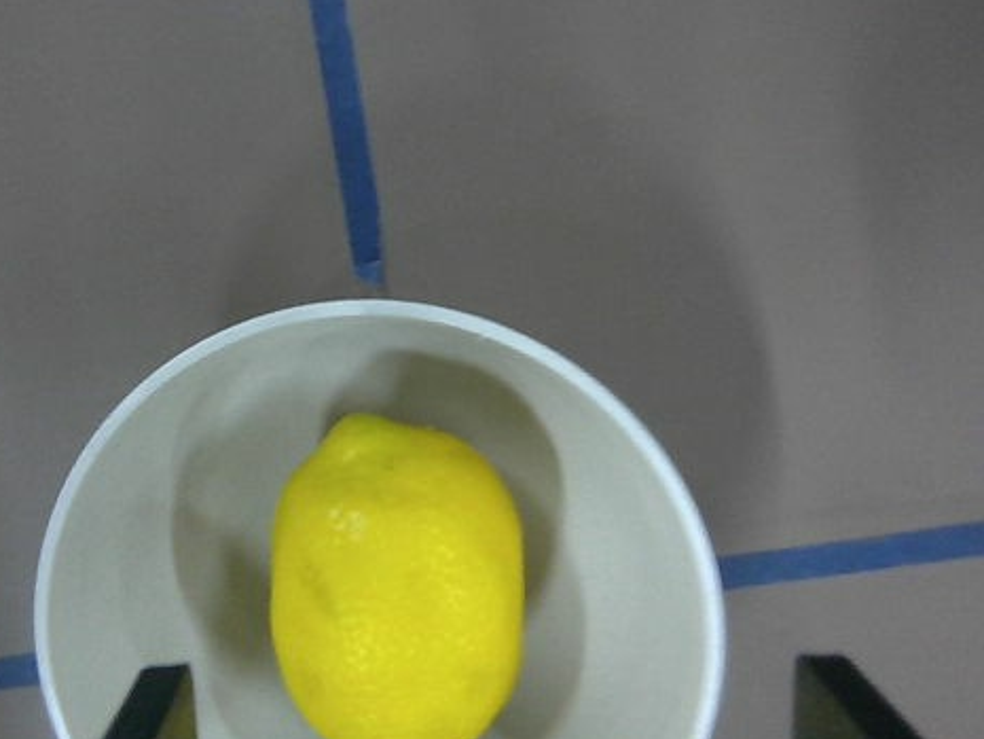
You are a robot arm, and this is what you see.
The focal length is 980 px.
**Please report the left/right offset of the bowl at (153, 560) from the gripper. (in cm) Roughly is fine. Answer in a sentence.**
The sideways correction needed to align the end effector with the bowl at (153, 560) is 8 cm left.

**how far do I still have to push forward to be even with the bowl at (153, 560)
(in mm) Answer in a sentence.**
Measured along the approach axis, the fingertips are short of the bowl at (153, 560) by 87 mm.

